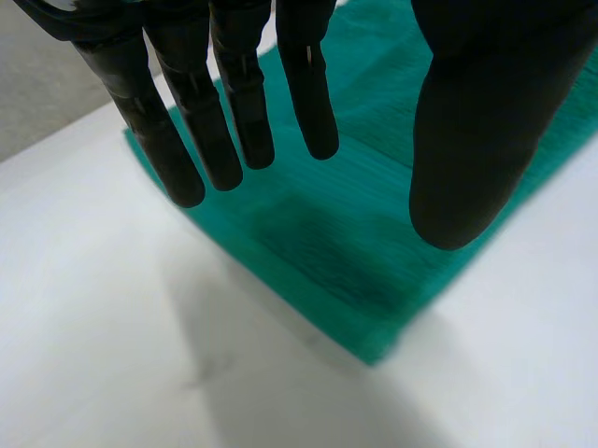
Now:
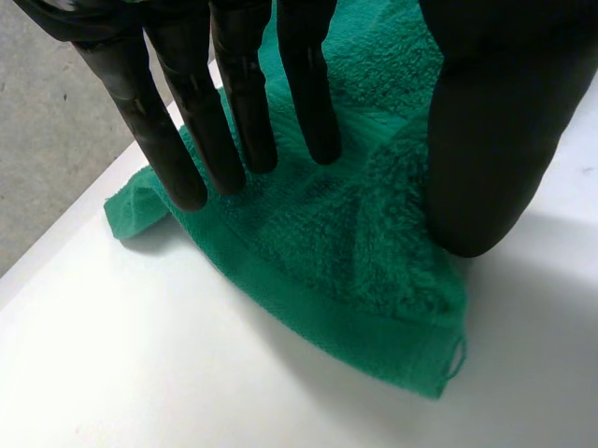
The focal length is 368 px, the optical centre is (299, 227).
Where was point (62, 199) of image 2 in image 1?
[73, 111]
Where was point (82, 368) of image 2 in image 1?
[99, 242]
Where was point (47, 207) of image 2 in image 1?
[57, 114]
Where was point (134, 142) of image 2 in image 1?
hidden
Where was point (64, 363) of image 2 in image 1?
[83, 237]
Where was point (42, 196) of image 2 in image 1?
[56, 103]
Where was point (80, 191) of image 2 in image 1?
[91, 109]
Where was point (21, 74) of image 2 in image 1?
out of view
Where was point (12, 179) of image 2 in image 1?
[34, 80]
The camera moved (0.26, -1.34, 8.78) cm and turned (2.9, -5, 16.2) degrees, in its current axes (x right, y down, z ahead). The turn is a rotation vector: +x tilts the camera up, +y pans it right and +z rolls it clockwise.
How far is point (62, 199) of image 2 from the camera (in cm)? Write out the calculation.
Same point in image 1: (73, 111)
Lens distortion: small
Corrected for the turn = (73, 111) rotated by (-2.9, 5, -16.2) degrees = (98, 195)
Disparity in x = 98 - 62 = 36 px
Pixels from centre = 98 - 299 = -201 px
Depth = (focal length * move right - pixels from centre * move ahead) / disparity = (368 * 0.26 - (-201) * 8.78) / 36 = (95.68 - (-1764.78)) / 36 = 1860.46 / 36 = 51.7 cm
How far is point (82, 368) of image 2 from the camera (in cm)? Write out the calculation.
Same point in image 1: (99, 242)
Lens distortion: small
Corrected for the turn = (99, 242) rotated by (-2.9, 5, -16.2) degrees = (151, 308)
Disparity in x = 151 - 82 = 69 px
Pixels from centre = 151 - 299 = -148 px
Depth = (focal length * move right - pixels from centre * move ahead) / disparity = (368 * 0.26 - (-148) * 8.78) / 69 = (95.68 - (-1299.44)) / 69 = 1395.12 / 69 = 20.2 cm
